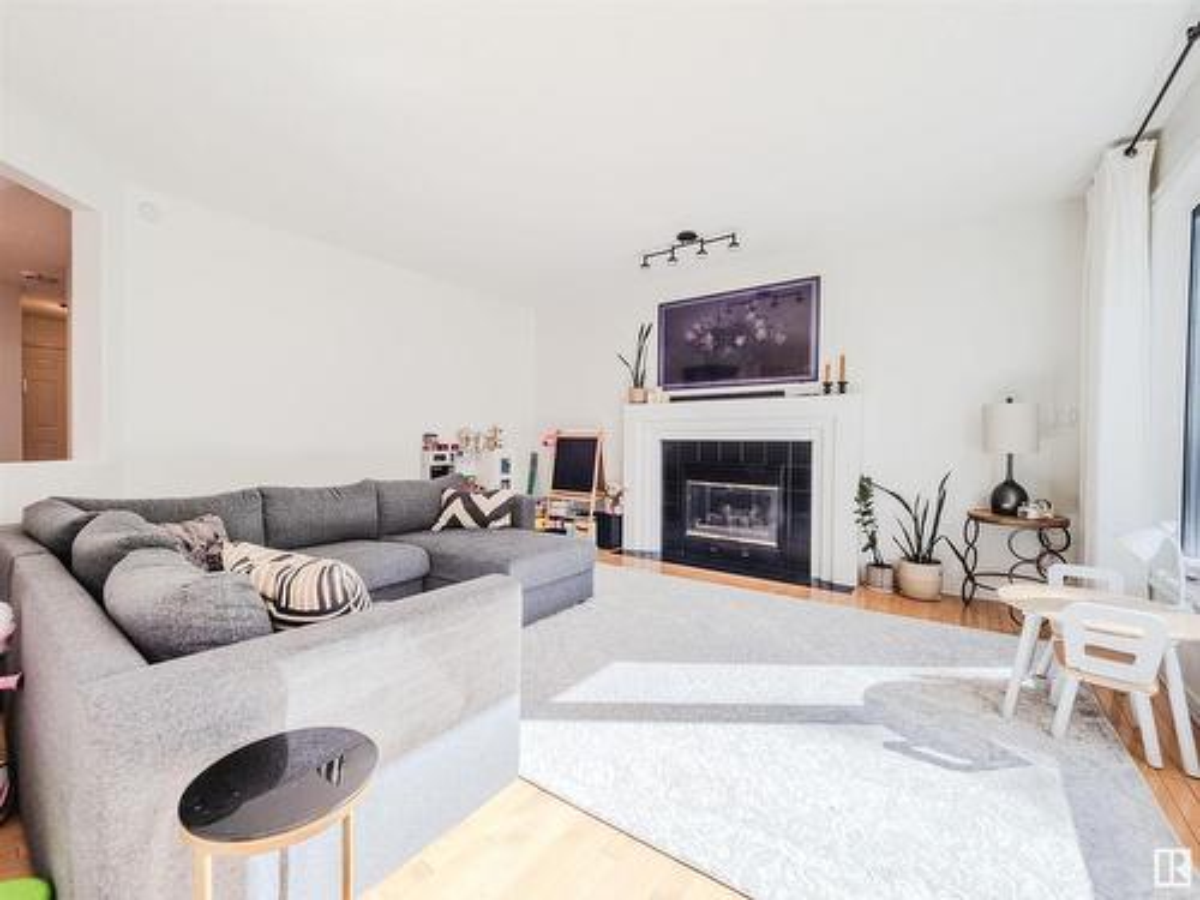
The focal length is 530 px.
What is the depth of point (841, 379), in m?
4.17
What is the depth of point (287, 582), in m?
1.40
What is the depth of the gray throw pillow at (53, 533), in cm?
196.0
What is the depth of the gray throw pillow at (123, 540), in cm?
154.7
